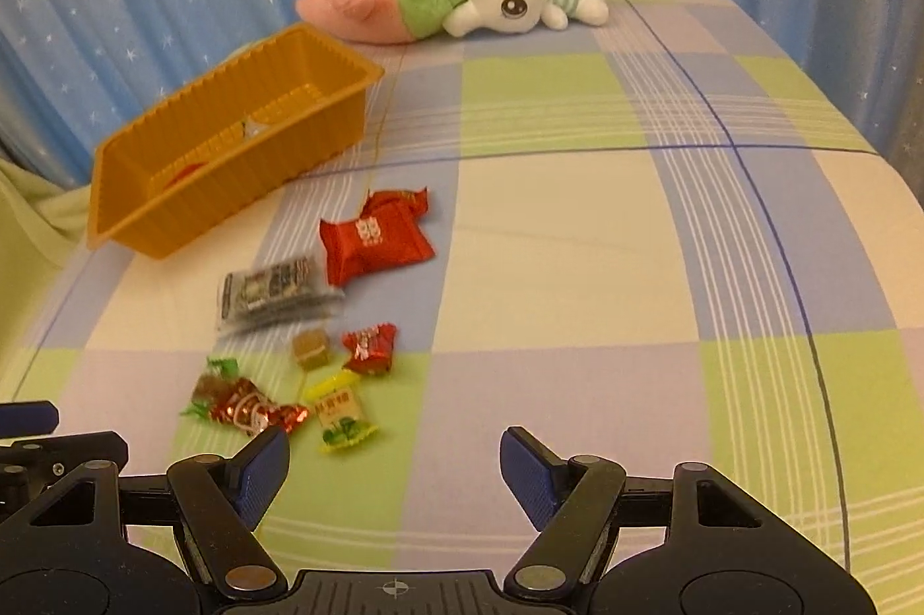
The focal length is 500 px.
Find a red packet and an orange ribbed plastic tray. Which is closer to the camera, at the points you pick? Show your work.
Red packet: pixel (379, 240), depth: about 30.1 cm
Orange ribbed plastic tray: pixel (298, 83), depth: about 49.9 cm
Comparison: 30.1 < 49.9
Answer: red packet
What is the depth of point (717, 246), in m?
0.255
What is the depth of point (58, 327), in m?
0.389
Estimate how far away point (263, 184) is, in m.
0.392
